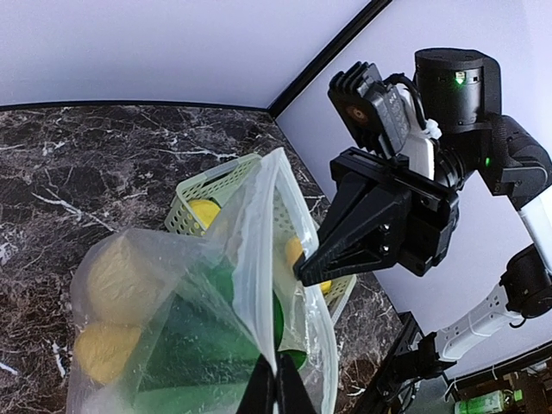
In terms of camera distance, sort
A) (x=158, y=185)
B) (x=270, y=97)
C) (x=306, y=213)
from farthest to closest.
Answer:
(x=270, y=97)
(x=158, y=185)
(x=306, y=213)

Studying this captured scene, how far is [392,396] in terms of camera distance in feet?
1.636

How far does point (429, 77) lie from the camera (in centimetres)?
18.6

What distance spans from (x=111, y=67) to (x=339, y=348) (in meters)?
0.673

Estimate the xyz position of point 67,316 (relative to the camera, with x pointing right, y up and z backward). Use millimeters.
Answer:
(-233, -125, -273)

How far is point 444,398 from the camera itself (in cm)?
62.5

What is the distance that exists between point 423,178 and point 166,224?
0.357 m

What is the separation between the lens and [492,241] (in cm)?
58.4

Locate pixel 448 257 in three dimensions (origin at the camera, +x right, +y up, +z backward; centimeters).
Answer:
(46.9, -12.8, -66.5)

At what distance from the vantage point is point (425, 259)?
0.604 ft

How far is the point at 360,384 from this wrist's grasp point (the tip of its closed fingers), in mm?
519

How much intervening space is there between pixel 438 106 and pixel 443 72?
2.8 centimetres

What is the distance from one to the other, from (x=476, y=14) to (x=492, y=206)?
0.480 m

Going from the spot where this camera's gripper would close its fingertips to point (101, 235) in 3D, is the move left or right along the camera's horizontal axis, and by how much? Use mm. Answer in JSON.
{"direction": "left", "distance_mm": 227}

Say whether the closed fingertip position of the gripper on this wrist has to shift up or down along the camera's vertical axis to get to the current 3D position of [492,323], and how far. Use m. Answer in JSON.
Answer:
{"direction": "down", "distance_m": 0.131}

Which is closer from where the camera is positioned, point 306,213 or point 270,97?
point 306,213

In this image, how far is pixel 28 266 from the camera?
0.874 ft

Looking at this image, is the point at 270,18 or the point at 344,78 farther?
the point at 270,18

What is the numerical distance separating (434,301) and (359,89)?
0.771 meters

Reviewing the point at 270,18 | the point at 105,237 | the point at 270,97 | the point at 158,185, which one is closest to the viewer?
the point at 105,237

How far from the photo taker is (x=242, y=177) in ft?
1.861

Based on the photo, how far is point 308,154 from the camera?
2.816ft

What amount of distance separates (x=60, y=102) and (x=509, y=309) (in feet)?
2.714

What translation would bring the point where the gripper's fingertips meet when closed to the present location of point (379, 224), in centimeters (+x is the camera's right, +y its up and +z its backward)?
(6.7, 4.4, -8.4)

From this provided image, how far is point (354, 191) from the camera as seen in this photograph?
189mm

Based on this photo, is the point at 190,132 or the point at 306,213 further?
the point at 190,132

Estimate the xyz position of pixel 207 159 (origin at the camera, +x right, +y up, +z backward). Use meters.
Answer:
(-0.120, 0.094, -0.567)
